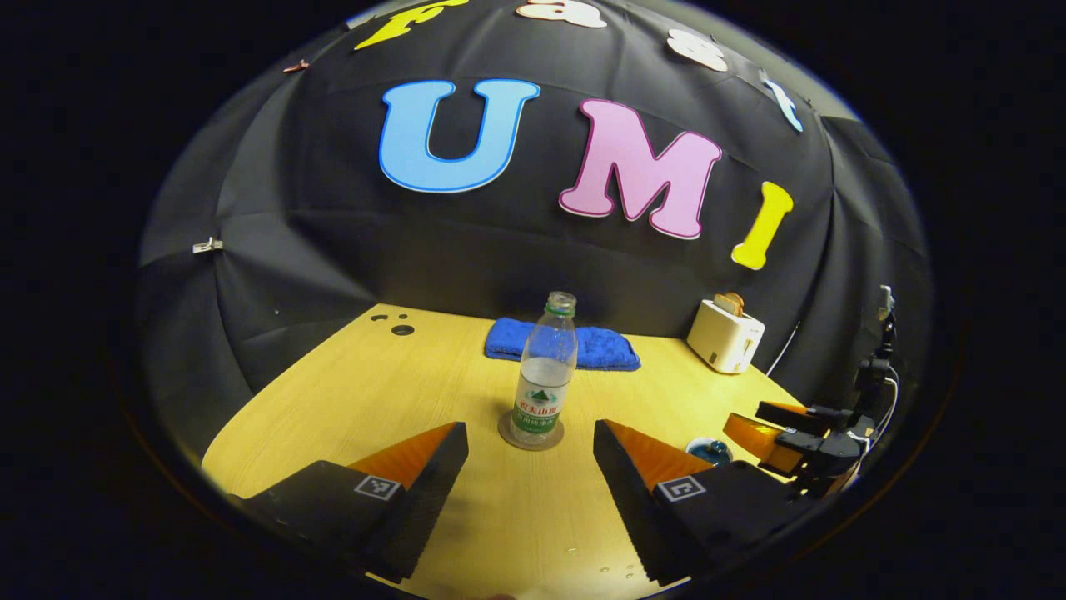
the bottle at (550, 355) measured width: 5.7 centimetres
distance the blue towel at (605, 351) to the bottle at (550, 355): 32.5 centimetres
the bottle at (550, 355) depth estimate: 26.3 centimetres
